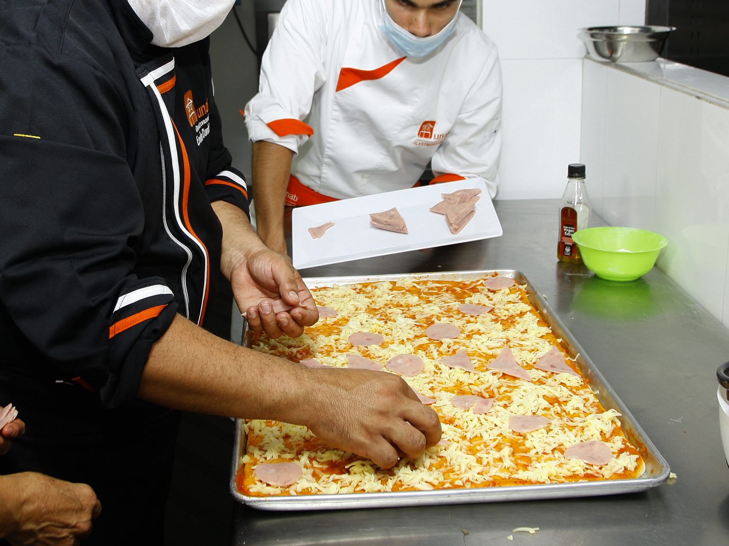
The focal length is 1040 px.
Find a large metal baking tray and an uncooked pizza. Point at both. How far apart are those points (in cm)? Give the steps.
Large metal baking tray: at (474, 495), depth ≈ 113.3 cm
Uncooked pizza: at (452, 376), depth ≈ 142.1 cm
Offset in the image plane ≈ 8.4 cm
Depth offset = 142.1 − 113.3 = 28.8 cm
Straight-line distance = √(offset in the image plane² + depth offset²) = √(8.4² + 28.8²) = 30.0 cm
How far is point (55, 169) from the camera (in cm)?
109.6
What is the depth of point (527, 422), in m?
1.291
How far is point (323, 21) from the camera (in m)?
2.089
